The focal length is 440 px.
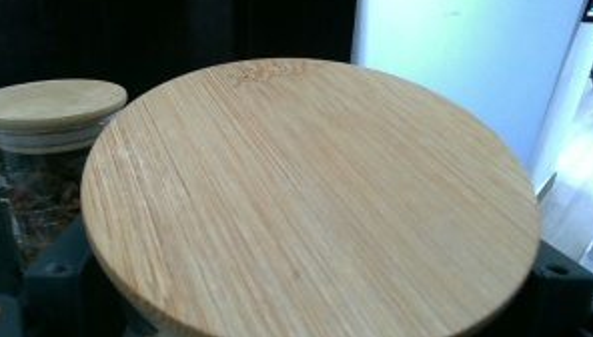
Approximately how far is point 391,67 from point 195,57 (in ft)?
2.512

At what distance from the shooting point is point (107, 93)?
0.661 feet

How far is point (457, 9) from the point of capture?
1.583 m

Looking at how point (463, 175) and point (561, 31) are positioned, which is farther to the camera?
point (561, 31)

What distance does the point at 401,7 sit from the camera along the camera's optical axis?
167.4 centimetres

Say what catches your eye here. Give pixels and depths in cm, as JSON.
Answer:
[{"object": "round bamboo lid", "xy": [311, 203], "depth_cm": 7.0}]

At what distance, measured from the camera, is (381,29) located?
68.51 inches

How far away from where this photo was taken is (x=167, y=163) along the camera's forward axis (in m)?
0.074

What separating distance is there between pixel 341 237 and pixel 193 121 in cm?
3.9

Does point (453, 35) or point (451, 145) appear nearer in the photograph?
point (451, 145)

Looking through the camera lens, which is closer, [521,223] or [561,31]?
[521,223]

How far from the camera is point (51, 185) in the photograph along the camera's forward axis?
0.596ft

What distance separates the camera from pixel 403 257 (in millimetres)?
63

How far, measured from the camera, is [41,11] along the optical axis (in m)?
1.040

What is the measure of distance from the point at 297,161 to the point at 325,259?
0.022 m

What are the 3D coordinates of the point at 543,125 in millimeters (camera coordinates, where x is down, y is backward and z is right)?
(-142, -1579, 826)

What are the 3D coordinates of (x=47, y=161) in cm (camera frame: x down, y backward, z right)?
(-0.3, -17.7, -10.8)
